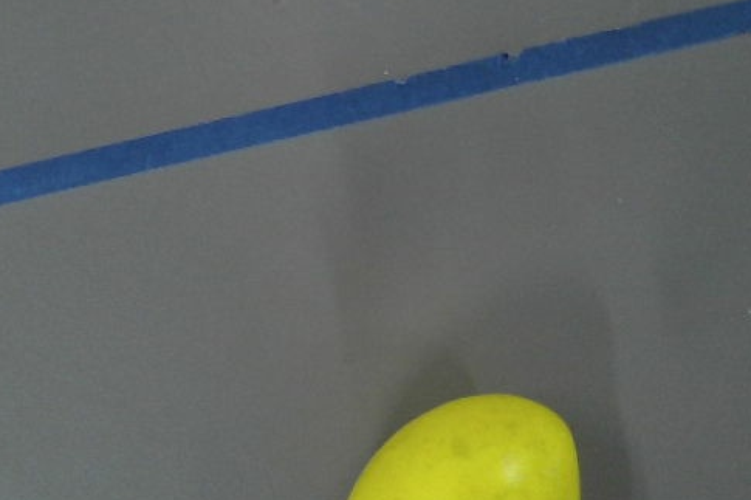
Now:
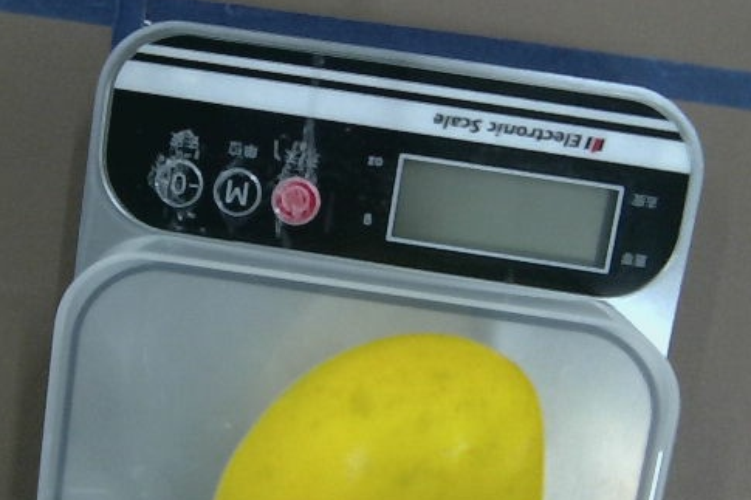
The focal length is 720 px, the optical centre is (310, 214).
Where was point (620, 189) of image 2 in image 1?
out of view
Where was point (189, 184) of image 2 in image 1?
out of view
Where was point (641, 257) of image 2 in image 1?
out of view
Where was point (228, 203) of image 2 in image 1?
out of view
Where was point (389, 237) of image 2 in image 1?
out of view
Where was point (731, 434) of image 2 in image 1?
out of view
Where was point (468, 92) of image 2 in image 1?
out of view
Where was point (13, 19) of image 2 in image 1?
out of view
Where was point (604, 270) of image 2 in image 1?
out of view
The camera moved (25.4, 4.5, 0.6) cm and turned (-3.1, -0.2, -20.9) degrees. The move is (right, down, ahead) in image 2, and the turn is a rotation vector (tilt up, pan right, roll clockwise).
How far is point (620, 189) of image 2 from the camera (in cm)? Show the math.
Match in image 1: out of view, so can't triangulate
Depth ≈ 17.4 cm
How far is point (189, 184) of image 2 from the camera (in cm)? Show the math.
Match in image 1: out of view, so can't triangulate
Depth ≈ 17.7 cm
